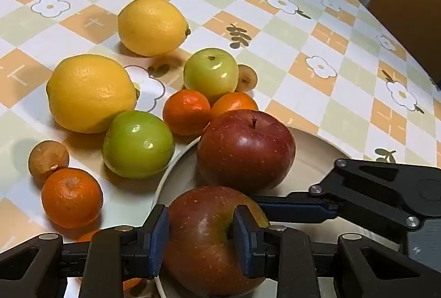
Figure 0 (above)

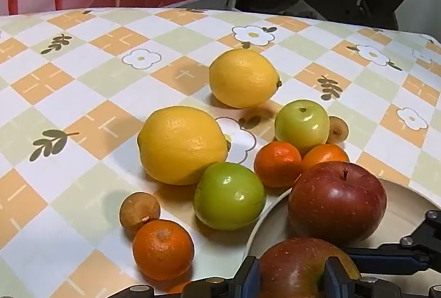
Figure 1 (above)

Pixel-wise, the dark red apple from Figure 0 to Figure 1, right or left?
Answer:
right
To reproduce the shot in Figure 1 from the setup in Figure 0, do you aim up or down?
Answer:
up
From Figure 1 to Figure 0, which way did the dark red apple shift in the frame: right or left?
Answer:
left
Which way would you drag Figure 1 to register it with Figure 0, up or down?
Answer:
up
